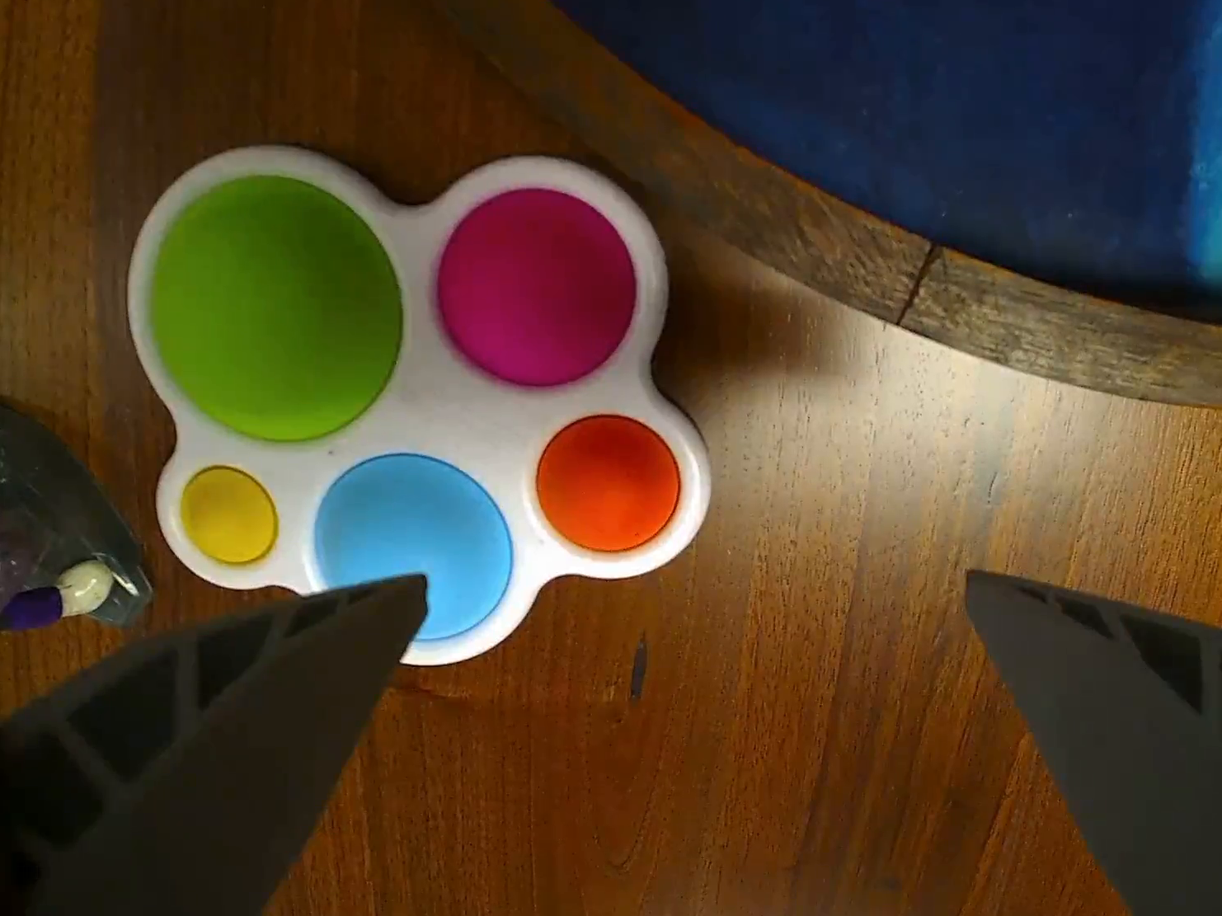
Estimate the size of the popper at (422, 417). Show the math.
Physical span ≈ 11.1 cm
Edge pixels: (390, 198), (458, 661)
Apparent span = √((458 − 390)² + (661 − 198)²) = 468 px
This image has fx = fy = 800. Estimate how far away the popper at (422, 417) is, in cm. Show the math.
Distance = focal length × physical span / apparent span = 800 × 11.1 / 468 = 19.0 cm
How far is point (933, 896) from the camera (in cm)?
21.7
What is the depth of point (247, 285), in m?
0.173
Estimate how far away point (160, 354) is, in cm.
17.7
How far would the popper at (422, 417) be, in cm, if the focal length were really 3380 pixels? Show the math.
Distance = focal length × physical span / apparent span = 3380 × 11.1 / 468 = 80.2 cm
